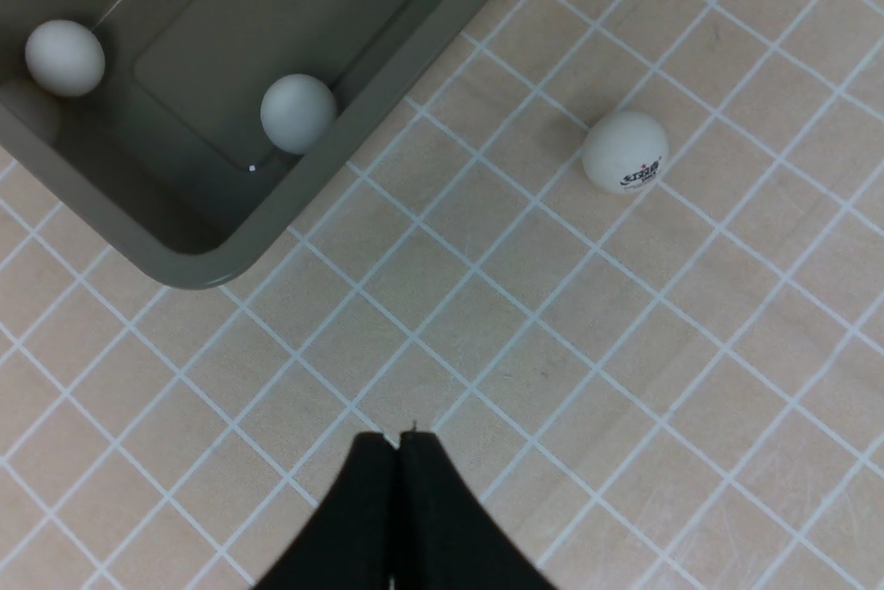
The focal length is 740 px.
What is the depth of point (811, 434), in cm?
35.0
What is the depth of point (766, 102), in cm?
38.1
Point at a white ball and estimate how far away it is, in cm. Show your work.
Location: (625, 144)
Endpoints: (583, 152), (668, 152)
Size in pixels = 668 - 583 = 85 px
Real size ≈ 3.8 cm
Distance from the camera = focal length · real size / size in pixels = 740 · 3.8 / 85 = 33.1 cm
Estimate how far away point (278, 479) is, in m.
0.373
